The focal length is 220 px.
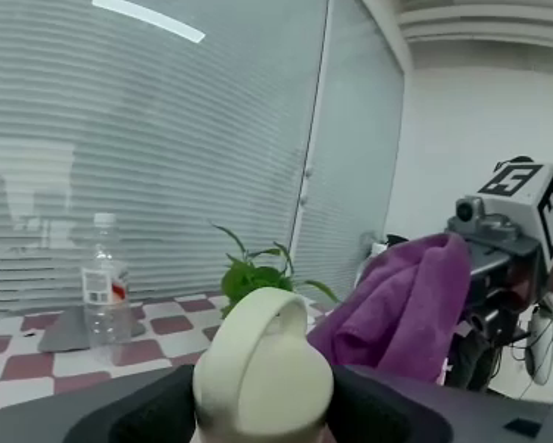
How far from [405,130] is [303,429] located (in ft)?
6.679

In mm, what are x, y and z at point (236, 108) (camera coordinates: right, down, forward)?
(-113, -332, 620)

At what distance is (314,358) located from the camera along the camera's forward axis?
0.246 feet

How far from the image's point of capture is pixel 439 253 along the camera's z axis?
0.140m

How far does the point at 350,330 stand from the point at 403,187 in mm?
1776

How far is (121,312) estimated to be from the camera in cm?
25.9

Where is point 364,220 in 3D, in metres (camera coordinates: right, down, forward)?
(0.539, -0.018, 1.338)

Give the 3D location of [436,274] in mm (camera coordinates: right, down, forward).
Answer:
(108, 32, 130)

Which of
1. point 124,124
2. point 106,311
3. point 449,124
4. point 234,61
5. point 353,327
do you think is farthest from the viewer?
point 449,124

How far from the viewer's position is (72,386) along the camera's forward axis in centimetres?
17.7

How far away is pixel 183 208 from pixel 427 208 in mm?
1665

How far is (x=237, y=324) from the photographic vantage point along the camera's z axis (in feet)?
0.213

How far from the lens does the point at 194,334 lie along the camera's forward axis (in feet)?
1.263

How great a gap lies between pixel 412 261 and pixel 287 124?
2.352 ft

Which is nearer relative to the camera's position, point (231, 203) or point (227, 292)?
point (227, 292)

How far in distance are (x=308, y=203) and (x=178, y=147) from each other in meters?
0.538

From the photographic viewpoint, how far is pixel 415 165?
157.1cm

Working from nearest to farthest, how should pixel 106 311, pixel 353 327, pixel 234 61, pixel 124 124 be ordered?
pixel 353 327
pixel 106 311
pixel 124 124
pixel 234 61

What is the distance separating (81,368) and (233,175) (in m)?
0.579

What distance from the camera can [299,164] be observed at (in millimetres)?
844

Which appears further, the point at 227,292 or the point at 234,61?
the point at 234,61

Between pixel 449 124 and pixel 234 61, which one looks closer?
pixel 234 61

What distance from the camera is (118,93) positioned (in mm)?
400
